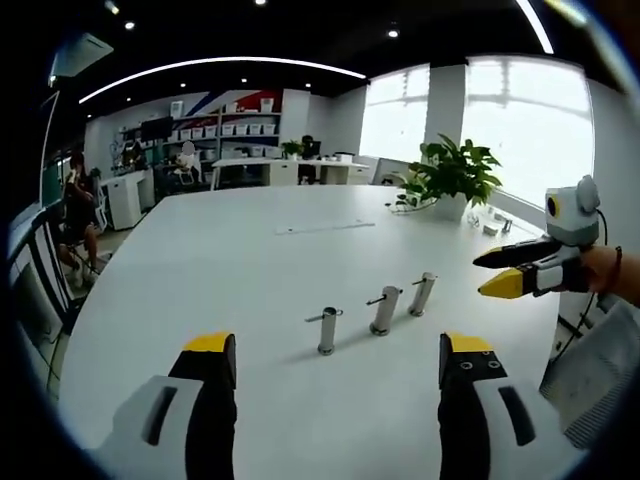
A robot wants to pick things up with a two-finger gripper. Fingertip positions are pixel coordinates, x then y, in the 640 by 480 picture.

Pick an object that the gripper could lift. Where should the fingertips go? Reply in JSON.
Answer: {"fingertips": [[347, 317], [411, 305]]}

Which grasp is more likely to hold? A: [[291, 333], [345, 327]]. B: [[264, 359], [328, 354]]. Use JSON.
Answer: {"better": "A", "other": "misses"}

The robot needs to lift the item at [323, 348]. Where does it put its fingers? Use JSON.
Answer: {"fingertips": [[297, 321], [353, 341]]}

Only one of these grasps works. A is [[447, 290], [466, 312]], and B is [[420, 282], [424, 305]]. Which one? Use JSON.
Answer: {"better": "B", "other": "misses"}

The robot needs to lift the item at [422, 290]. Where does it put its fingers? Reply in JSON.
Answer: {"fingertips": [[411, 282], [435, 304]]}

